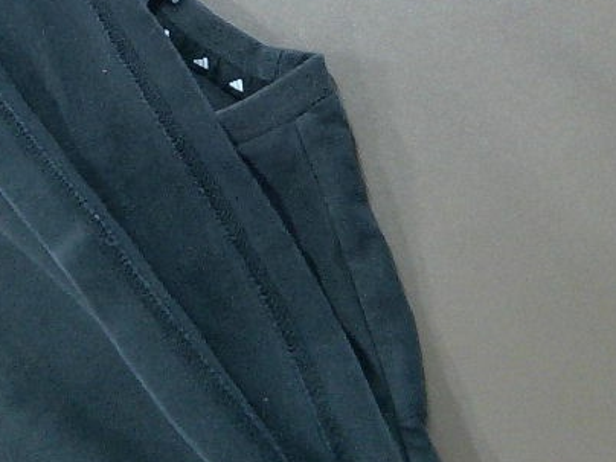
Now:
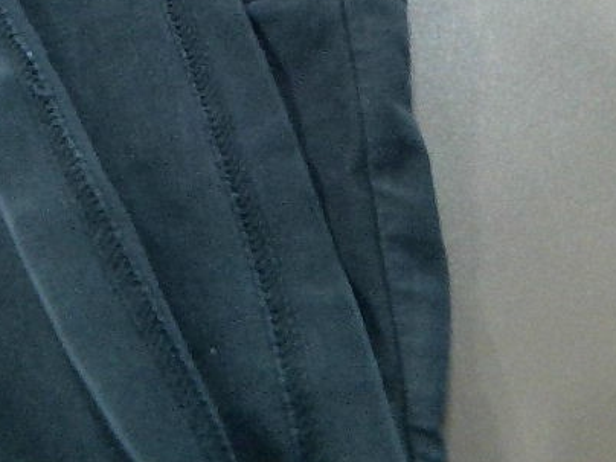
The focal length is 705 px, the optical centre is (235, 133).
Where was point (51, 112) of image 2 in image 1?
[121, 256]
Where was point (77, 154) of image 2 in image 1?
[146, 284]
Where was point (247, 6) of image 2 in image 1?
[237, 148]
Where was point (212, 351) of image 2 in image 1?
[265, 400]
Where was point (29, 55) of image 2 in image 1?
[97, 217]
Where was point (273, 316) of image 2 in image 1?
[300, 368]
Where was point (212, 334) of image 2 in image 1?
[263, 388]
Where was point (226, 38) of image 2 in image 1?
[227, 175]
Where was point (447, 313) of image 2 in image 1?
[414, 345]
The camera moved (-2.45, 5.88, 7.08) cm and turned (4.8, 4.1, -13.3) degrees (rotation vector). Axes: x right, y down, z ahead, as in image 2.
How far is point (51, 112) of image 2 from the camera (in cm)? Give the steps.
Same point in image 1: (121, 256)
Lens distortion: small
Without the rotation = (121, 256) rotated by (-4.8, -4.1, 13.3) degrees = (33, 283)
Disparity in y = 283 - 112 = 171 px
Pixels from centre = 283 - 133 = 150 px
Depth = (focal length × move down - pixels from centre × move ahead) / disparity = (705 × 5.88 - 150 × 7.08) / 171 = (4145.4 - 1062) / 171 = 3083.4 / 171 = 18.0 cm
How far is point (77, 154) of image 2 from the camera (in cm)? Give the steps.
Same point in image 1: (146, 284)
Lens distortion: small
Without the rotation = (146, 284) rotated by (-4.8, -4.1, 13.3) degrees = (52, 317)
Disparity in y = 317 - 154 = 163 px
Pixels from centre = 317 - 133 = 184 px
Depth = (focal length × move down - pixels from centre × move ahead) / disparity = (705 × 5.88 - 184 × 7.08) / 163 = (4145.4 - 1302.72) / 163 = 2842.68 / 163 = 17.4 cm
